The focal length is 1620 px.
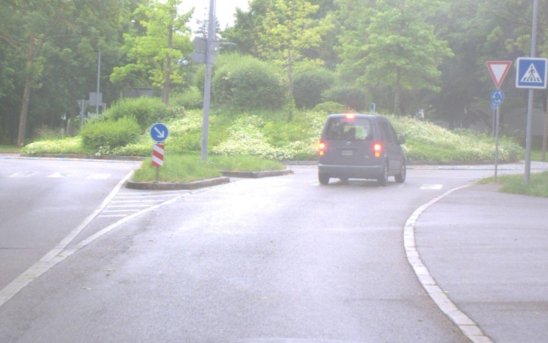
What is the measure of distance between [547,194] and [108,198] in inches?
453

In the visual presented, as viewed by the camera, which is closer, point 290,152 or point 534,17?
point 534,17

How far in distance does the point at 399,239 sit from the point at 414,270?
5.25 meters

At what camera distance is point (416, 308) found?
47.7 ft

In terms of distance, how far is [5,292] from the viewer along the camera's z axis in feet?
50.2

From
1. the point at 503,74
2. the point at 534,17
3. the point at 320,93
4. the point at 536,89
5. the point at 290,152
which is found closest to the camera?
the point at 536,89

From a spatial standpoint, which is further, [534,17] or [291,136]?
[291,136]

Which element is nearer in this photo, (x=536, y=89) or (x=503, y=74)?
(x=536, y=89)

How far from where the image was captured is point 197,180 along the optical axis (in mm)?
37264

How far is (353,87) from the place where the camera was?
67.3 m

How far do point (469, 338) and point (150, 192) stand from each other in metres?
24.4

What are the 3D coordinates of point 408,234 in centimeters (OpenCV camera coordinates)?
(208, 97, 2530)

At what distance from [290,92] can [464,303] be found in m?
48.7

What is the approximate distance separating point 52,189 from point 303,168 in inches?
515

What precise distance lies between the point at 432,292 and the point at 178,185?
69.4 feet

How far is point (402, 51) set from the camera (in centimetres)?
6452

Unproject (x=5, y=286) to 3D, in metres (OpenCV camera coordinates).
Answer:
(-2.62, 1.11, 15.79)

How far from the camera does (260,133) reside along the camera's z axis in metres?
58.9

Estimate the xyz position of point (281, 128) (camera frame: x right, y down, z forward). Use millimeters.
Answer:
(262, -1561, 59122)

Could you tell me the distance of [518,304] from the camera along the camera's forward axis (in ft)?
47.6

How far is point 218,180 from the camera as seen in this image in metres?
36.9

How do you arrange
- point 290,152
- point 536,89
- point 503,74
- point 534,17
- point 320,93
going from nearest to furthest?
point 536,89 → point 503,74 → point 534,17 → point 290,152 → point 320,93

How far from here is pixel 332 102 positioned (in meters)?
66.9
